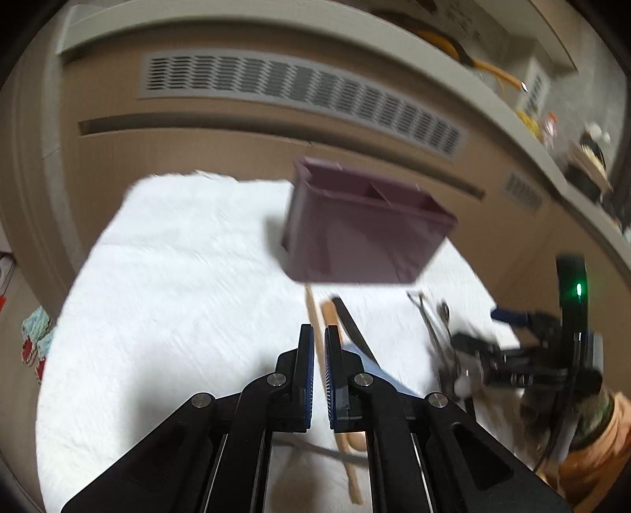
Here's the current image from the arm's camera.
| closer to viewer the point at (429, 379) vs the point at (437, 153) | The point at (429, 379) |
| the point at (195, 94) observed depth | 263 millimeters |
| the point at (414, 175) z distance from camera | 431 millimeters |
